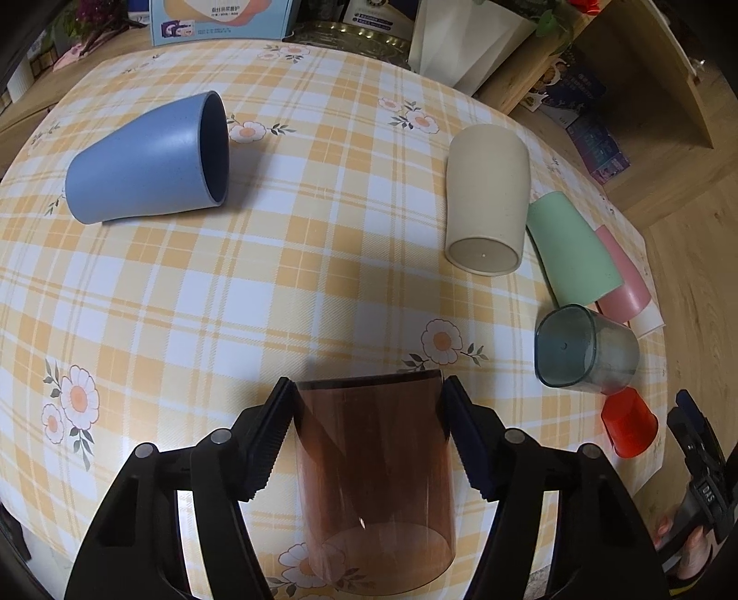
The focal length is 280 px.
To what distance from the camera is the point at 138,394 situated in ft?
0.371

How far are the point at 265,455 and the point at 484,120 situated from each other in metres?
0.419

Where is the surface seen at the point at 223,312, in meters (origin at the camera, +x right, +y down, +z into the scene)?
(-0.079, 0.003, 0.143)

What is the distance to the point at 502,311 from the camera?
0.203 m

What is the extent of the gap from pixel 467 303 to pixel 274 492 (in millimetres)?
174

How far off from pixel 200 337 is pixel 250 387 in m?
0.039

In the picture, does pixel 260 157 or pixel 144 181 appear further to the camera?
pixel 260 157

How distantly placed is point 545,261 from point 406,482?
22.9 cm

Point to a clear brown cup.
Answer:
(376,489)

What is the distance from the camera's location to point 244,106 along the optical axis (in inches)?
7.49

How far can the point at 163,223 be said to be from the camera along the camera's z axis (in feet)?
0.470

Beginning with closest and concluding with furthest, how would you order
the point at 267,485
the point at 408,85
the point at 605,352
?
the point at 267,485 < the point at 605,352 < the point at 408,85

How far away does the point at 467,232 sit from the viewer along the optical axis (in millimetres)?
162

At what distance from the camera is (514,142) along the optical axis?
0.170 m

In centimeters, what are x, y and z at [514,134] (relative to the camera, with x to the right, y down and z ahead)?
(11.7, -13.6, 17.3)

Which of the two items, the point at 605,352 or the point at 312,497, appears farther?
the point at 605,352

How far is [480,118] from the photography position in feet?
0.979

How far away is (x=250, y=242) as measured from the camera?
159 millimetres
